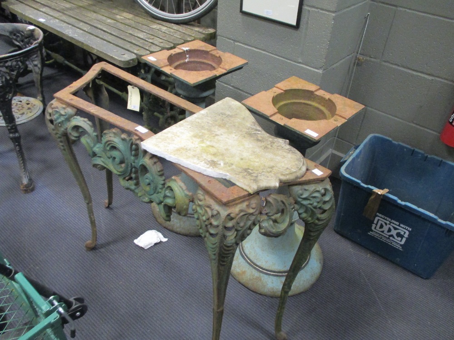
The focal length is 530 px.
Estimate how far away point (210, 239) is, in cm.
140.0
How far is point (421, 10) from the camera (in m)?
2.057
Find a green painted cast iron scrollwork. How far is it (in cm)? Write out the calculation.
Position in the image: (115, 161)
Opposite edges: (46, 114), (186, 211)
Size in pixels = √((186 - 46)² + (211 - 114)²) = 170 px
Physical size ≈ 53.3 cm
Distance from the camera = focal length × physical size / size in pixels = 530 × 53.3 / 170 = 166.2 cm
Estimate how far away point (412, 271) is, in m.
2.174
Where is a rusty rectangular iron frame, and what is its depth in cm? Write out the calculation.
Position in the image: (174, 100)
Opposite edges: (74, 82), (322, 179)
Size in pixels = √((322 - 74)² + (179 - 82)²) = 266 px
Physical size ≈ 84.6 cm
Distance from the camera = focal length × physical size / size in pixels = 530 × 84.6 / 266 = 168.6 cm
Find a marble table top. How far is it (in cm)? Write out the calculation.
Position in the image: (229, 148)
Opposite edges: (143, 141), (305, 167)
Size in pixels = √((305 - 143)² + (167 - 141)²) = 164 px
Physical size ≈ 46.1 cm
Distance from the camera = focal length × physical size / size in pixels = 530 × 46.1 / 164 = 149.0 cm
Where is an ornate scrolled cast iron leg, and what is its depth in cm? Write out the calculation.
Position in the image: (64, 143)
Opposite edges: (57, 101), (94, 245)
Size in pixels = √((94 - 57)² + (245 - 101)²) = 149 px
Physical size ≈ 50.4 cm
Distance from the camera = focal length × physical size / size in pixels = 530 × 50.4 / 149 = 179.3 cm
